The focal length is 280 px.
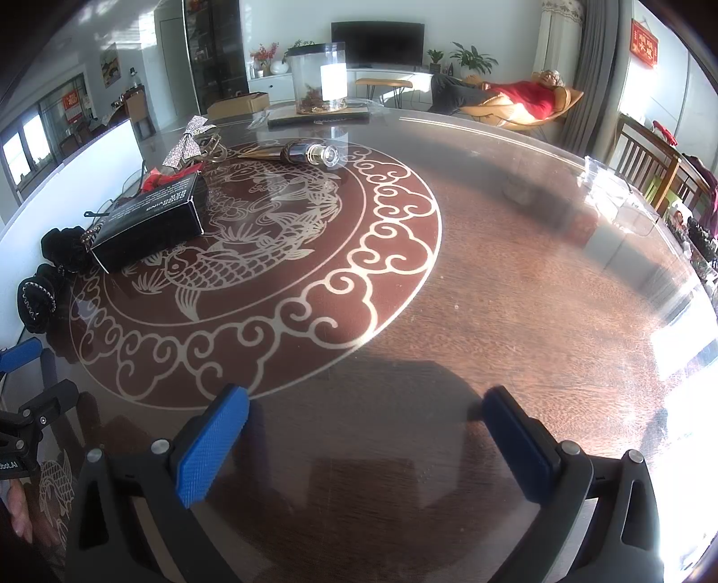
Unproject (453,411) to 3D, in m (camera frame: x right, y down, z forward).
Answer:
(0.039, 0.045, 0.110)

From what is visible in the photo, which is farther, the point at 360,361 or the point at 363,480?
the point at 360,361

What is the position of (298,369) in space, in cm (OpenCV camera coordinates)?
(-3.0, 2.8, 12.2)

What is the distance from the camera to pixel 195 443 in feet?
0.214

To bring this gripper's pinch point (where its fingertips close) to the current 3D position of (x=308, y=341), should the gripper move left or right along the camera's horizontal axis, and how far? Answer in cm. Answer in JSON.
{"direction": "left", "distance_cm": 2.8}

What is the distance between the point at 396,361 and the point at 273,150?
24.9cm

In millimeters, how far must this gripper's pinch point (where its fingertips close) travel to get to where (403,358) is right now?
22

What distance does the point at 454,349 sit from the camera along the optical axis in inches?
5.04

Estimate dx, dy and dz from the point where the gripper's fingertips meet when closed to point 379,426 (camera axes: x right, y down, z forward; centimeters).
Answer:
(0.5, 1.2, -2.2)

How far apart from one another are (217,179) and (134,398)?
22.9 cm

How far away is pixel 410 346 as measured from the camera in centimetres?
12.9

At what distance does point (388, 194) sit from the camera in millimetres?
207

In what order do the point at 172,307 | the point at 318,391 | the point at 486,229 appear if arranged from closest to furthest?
the point at 318,391
the point at 172,307
the point at 486,229

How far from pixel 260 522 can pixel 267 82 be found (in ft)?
10.740

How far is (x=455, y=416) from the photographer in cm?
10.9

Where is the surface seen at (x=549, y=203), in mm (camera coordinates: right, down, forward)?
(188, -106, 217)

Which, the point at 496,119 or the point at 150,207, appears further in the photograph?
the point at 496,119

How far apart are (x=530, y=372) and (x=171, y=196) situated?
262mm

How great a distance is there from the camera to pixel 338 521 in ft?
0.274

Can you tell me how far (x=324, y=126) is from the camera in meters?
0.326

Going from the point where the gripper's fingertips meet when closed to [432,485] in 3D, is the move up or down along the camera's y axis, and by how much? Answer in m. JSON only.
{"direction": "down", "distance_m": 0.034}

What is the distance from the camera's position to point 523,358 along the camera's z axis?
12.4 centimetres

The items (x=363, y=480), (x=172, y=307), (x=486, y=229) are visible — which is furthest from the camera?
(x=486, y=229)

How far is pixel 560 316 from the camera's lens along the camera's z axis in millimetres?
138

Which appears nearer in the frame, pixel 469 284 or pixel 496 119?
pixel 469 284

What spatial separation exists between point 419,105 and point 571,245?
2.599m

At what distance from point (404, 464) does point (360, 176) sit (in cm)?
22.3
